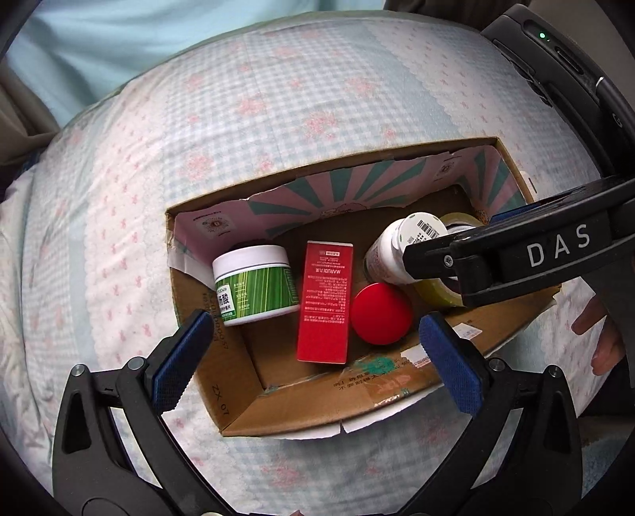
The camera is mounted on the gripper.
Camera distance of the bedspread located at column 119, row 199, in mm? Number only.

274

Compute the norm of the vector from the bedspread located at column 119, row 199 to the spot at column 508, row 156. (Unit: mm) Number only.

494

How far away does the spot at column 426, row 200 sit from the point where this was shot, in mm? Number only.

259

